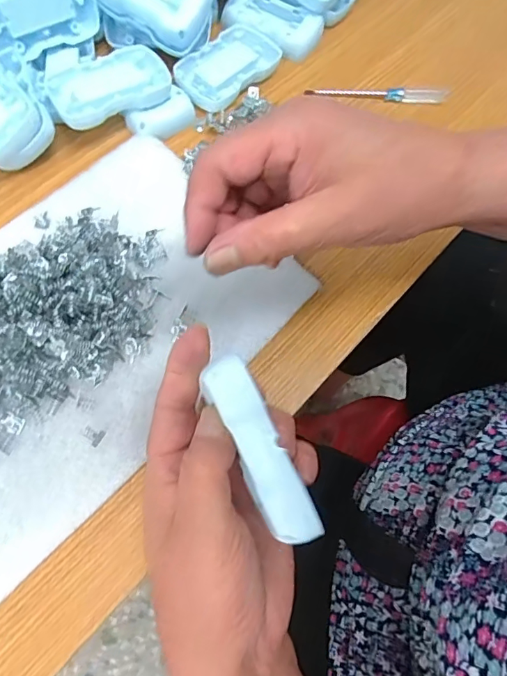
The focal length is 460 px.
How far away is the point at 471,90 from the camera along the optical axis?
17.24 inches

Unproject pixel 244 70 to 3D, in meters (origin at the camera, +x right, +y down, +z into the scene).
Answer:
(-0.010, -0.227, 0.394)

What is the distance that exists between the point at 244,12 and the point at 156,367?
13.18 inches

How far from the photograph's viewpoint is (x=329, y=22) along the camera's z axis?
0.438 m

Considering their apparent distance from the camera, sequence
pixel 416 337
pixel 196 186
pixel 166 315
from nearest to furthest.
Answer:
1. pixel 196 186
2. pixel 166 315
3. pixel 416 337

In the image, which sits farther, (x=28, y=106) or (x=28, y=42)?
(x=28, y=42)

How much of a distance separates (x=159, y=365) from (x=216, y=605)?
14.3 centimetres

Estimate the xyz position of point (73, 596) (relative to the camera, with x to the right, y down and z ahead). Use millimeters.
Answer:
(-100, 142, 249)

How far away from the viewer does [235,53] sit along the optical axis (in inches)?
15.65

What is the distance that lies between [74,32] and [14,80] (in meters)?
0.077

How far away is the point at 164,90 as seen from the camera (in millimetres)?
360

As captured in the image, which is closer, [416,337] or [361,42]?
[361,42]

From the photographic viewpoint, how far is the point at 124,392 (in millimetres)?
284

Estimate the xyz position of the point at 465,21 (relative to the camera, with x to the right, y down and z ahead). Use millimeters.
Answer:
(206, -312, 473)

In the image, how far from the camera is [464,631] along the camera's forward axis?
221mm

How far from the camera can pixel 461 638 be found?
0.724 feet

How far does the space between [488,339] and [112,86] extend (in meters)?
0.463

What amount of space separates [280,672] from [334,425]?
1.810ft

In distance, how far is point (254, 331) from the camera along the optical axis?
308 mm

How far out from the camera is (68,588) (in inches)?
9.85

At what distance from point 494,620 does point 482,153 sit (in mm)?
210

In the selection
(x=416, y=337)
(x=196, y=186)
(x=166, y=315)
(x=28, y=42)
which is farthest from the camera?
(x=416, y=337)

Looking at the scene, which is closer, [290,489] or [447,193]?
[290,489]
